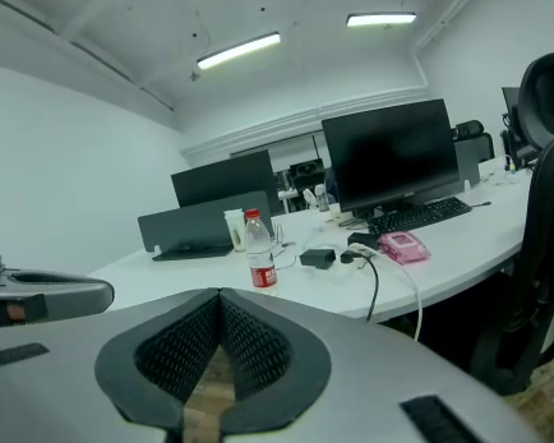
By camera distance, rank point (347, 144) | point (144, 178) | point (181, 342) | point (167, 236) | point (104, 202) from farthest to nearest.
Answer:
point (144, 178), point (104, 202), point (167, 236), point (347, 144), point (181, 342)

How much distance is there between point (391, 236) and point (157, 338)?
68.7 centimetres

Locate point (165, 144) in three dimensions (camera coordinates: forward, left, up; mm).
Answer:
(2667, 1825, 1271)

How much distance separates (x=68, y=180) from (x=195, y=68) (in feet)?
9.038

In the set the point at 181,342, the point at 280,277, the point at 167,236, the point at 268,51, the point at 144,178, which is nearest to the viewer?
the point at 181,342

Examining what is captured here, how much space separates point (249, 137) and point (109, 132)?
2.399 meters

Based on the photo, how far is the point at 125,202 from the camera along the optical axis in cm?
175.4

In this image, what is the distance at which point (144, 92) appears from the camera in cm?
227.4

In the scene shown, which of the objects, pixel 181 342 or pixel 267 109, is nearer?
pixel 181 342

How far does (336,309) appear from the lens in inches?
16.04

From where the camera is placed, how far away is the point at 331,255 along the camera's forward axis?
0.535 meters

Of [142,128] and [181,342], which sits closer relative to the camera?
[181,342]

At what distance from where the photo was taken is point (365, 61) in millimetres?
2887

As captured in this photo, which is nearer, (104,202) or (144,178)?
(104,202)

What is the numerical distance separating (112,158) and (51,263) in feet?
4.412

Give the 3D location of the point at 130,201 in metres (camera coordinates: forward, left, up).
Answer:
(1.831, 1.701, 0.203)

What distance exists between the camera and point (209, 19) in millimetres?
1648

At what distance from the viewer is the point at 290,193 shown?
10.754 feet

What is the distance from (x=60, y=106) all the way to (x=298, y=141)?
381.6cm

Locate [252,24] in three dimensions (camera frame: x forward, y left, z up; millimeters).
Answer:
(1972, 173, 2841)

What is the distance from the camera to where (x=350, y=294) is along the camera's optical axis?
1.471 ft

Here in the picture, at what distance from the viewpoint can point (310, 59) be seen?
9.566ft

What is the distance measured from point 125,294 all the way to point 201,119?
3.641 metres
